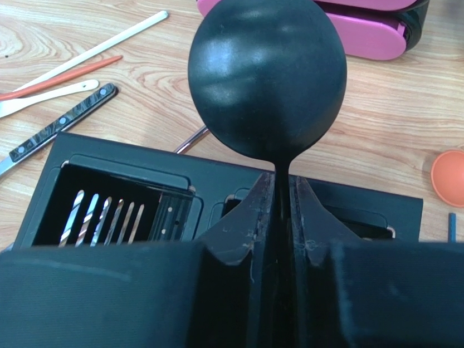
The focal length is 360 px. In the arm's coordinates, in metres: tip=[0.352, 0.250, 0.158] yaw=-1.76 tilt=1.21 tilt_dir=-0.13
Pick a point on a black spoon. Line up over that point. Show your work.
Black spoon: at (268, 56)
Spot straight below the gripper: (282, 187)
Offset right in the picture ≈ 0.006 m, ignoring height (the point only appears left of the landing spot because of the viewpoint)
Offset up in the picture ≈ 0.025 m
Picture right, in the arm's axes = (cos(yaw), sin(yaw)) = (cos(-1.76), sin(-1.76)) = (-0.188, -0.982)
Picture up, in the arm's axes = (-sin(yaw), cos(yaw)) = (0.982, -0.188)
Move = offset right × picture right + offset up × picture up = 0.006 × (-0.188, -0.982) + 0.025 × (0.982, -0.188) = (0.023, -0.011) m
New position = tip + move = (0.352, 0.250) + (0.023, -0.011) = (0.375, 0.239) m
Length of the move = √(0.023² + (-0.011)²) = 0.025 m
Lined up before moving (within 0.02 m)? 0.025 ≥ 0.02, so no
